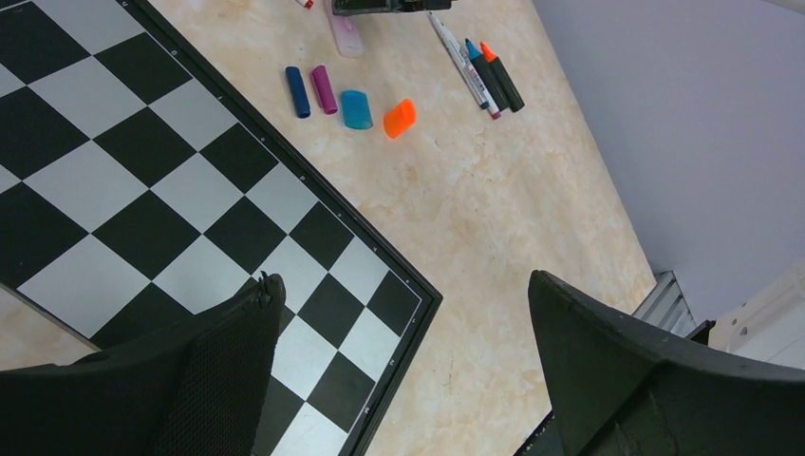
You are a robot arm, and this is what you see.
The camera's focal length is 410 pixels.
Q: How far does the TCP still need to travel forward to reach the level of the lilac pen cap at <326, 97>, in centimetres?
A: ~22.9 centimetres
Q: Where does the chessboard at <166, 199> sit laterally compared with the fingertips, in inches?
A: Left: 5.2 inches
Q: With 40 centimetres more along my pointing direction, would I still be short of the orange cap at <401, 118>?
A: Nope
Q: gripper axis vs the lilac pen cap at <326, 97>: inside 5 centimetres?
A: Nope
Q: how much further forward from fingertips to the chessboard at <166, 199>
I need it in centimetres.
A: ~7.4 centimetres
